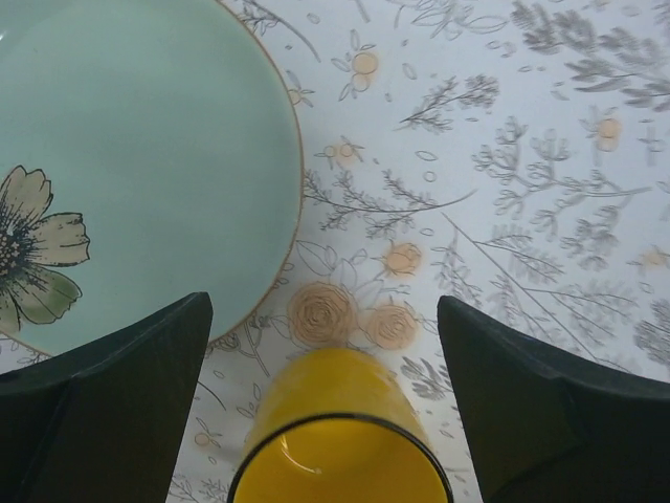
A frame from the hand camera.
Operator: Which is it in the photo: is the large mint-green plate at (152, 156) to the left or to the right of the yellow mug at (338, 435)?
Robot: Left
Operator: Moving the gripper 0.2 meters ahead, are its fingertips carried past the large mint-green plate at (152, 156)?
Robot: Yes
Operator: Judging by the image, which way, down or up, should the yellow mug at (338, 435) go to reach the large mint-green plate at (152, 156)?
Robot: Up
